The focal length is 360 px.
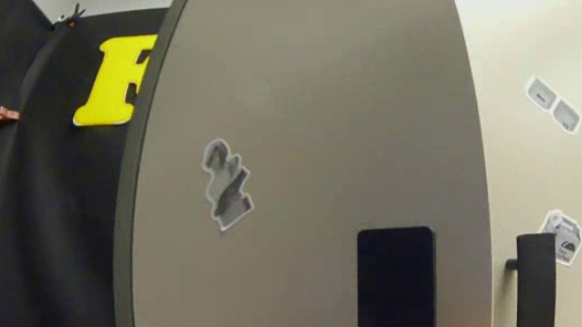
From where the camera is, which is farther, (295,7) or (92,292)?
(92,292)

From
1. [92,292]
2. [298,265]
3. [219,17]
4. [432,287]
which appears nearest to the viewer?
[432,287]

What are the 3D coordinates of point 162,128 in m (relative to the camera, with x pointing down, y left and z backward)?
(-0.034, 0.106, -0.277)

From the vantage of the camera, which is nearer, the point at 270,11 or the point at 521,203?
the point at 521,203

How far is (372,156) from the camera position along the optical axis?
17.6 centimetres

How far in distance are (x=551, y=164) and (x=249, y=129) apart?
23.3 cm

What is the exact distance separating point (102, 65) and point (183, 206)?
91.3 centimetres

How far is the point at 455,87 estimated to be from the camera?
0.536ft

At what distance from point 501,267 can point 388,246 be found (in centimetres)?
10.9

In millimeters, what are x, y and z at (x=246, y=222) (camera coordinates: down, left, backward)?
(39, 27, -205)

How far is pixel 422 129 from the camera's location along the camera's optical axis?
0.166m

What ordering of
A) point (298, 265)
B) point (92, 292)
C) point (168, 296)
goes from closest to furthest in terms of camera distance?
point (298, 265), point (168, 296), point (92, 292)

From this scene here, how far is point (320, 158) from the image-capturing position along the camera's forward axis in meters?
0.192

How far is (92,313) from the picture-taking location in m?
0.699

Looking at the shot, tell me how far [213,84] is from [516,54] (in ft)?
0.874

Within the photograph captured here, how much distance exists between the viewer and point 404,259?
5.82 inches

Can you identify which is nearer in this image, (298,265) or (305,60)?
(298,265)

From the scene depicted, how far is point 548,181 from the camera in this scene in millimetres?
220

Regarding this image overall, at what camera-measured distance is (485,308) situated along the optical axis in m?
0.123

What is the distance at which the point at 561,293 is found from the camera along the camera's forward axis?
0.191 m

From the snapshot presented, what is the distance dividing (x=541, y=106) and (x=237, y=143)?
24.9cm

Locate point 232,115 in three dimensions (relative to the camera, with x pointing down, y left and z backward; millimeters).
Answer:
(-38, 41, -239)

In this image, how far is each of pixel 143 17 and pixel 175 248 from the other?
3.470 feet
